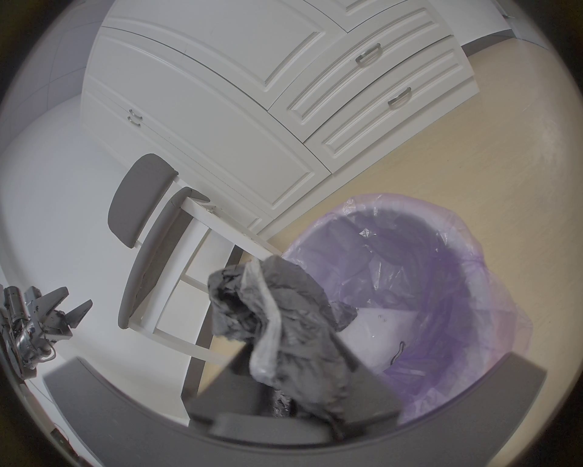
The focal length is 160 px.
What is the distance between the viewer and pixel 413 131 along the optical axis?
452 millimetres

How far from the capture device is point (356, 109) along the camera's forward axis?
17.40 inches

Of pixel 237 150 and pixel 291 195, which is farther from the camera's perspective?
pixel 291 195

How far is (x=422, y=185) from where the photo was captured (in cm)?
35.2

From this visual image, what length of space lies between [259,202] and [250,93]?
0.505 metres

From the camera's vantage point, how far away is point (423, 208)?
0.097 metres

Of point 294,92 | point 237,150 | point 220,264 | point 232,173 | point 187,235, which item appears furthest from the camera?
point 220,264

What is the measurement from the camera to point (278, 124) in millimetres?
522

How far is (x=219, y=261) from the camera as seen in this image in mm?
1163

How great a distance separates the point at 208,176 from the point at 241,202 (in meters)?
0.223

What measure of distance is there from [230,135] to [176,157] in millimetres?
344

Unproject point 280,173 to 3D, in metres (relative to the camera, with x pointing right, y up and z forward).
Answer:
(-0.049, 0.270, 0.676)

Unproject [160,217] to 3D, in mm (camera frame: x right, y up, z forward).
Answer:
(-243, 30, 238)

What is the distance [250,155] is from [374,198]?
2.047ft

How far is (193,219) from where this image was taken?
10.94 inches

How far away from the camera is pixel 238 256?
4.227 feet

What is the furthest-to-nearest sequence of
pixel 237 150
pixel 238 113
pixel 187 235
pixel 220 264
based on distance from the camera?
pixel 220 264 > pixel 237 150 > pixel 238 113 > pixel 187 235

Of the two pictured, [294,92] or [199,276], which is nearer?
[294,92]

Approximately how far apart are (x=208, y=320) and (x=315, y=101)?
4.209 ft

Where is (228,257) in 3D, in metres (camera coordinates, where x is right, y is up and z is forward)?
(-0.512, -0.195, 1.223)

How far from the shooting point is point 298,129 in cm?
52.7

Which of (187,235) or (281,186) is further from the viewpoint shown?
(281,186)

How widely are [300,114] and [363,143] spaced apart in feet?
0.874
